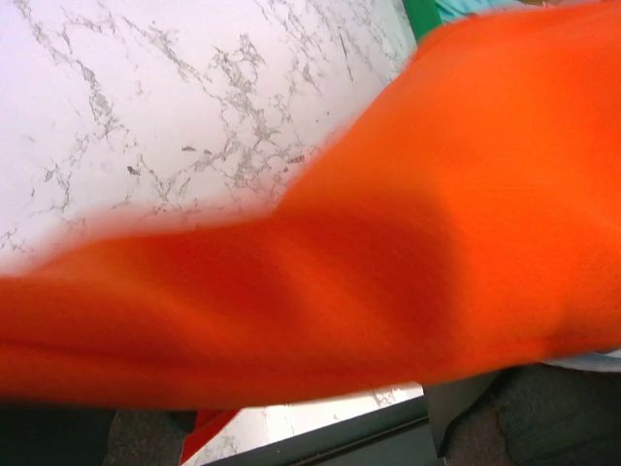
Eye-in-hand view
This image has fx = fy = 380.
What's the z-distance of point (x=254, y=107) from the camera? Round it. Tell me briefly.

The depth at point (x=254, y=107) is 47 cm.

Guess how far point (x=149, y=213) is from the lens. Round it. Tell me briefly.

The camera sees point (x=149, y=213) at a depth of 38 cm.

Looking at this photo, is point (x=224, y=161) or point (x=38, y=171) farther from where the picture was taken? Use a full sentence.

Of point (x=224, y=161) and point (x=38, y=171), the more remote from the camera is point (x=224, y=161).

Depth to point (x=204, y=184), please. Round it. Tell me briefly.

Measured from the camera, point (x=204, y=184) is 41 cm away.

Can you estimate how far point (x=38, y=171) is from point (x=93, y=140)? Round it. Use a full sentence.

Measured in 3D, the distance from point (x=93, y=140) to point (x=38, y=171) is 6 cm.

